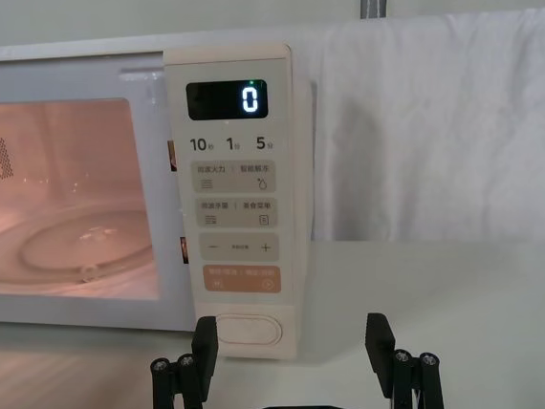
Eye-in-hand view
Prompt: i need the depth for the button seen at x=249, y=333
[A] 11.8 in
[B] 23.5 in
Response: [A]

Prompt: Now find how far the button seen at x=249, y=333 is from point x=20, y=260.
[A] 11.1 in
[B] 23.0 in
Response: [A]

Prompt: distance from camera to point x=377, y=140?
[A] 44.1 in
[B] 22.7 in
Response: [B]

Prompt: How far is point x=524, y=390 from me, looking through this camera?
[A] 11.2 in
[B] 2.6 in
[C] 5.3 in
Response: [A]

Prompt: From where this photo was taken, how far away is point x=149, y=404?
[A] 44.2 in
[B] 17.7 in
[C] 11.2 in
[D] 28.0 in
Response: [C]

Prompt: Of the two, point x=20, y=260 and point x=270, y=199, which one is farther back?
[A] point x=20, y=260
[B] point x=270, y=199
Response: [A]

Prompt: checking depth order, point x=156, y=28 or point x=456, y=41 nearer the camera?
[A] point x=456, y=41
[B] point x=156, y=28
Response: [A]

